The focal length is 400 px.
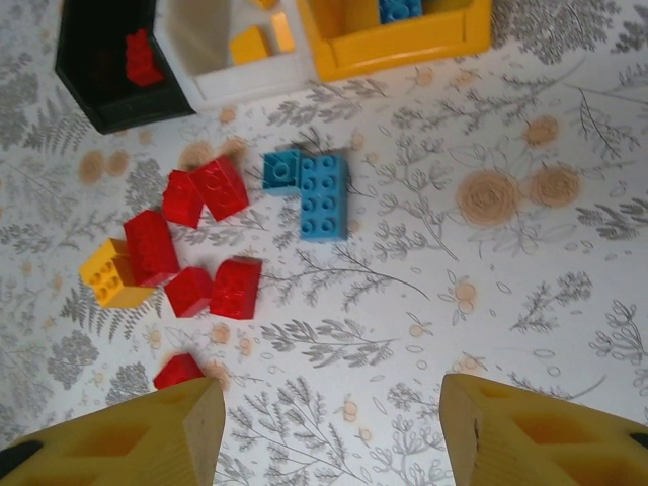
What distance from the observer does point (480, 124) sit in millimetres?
277

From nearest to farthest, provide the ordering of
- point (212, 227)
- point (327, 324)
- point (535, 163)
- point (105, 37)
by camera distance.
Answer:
point (535, 163) < point (327, 324) < point (212, 227) < point (105, 37)

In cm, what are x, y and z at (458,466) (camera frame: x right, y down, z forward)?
(2.8, 4.8, 8.3)

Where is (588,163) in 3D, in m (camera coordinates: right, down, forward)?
(0.166, -0.050, 0.248)

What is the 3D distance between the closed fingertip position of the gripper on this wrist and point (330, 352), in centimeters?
20.7

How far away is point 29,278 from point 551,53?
55.0 centimetres

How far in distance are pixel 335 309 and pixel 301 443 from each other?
4.06 inches

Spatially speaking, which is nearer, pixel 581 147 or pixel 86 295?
pixel 581 147

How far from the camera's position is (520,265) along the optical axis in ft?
0.83

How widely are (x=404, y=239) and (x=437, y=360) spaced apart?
0.284ft

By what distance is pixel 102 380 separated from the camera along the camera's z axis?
37.9 cm

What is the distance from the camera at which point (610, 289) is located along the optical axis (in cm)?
23.3

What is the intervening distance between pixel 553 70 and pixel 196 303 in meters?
0.31

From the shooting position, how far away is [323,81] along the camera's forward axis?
0.30 metres

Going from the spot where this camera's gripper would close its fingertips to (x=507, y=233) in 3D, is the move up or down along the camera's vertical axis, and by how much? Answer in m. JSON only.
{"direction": "up", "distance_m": 0.042}

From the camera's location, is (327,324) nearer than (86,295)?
Yes

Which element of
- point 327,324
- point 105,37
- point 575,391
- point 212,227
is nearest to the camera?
point 575,391

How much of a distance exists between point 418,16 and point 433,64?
3.5 centimetres

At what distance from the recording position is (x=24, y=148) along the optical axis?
1.599ft

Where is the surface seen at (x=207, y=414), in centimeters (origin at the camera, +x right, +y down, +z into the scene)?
(-2.5, 3.6, 8.2)

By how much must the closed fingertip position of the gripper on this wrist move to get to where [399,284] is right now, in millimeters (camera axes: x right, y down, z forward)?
(51, -6, 189)

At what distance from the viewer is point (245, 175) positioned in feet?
1.15

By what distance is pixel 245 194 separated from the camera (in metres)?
0.34

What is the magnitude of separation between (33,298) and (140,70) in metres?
0.28

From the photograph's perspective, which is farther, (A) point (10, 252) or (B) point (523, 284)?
(A) point (10, 252)

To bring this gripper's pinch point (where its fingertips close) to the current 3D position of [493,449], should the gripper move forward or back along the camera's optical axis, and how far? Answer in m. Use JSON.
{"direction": "back", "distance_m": 0.027}

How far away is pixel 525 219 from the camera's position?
0.26 metres
